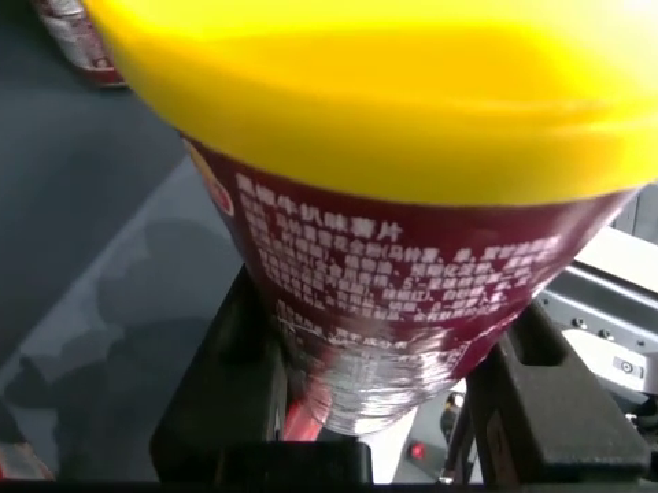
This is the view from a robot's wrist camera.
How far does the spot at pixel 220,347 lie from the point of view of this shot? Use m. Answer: 0.080 m
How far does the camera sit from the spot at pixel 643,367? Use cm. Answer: 38.9 cm
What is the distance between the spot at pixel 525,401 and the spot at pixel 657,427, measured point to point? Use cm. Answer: 38.1 cm
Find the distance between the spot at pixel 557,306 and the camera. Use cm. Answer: 42.9 cm
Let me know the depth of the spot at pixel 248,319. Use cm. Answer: 8.5 cm
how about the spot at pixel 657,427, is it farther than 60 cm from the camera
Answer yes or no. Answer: no
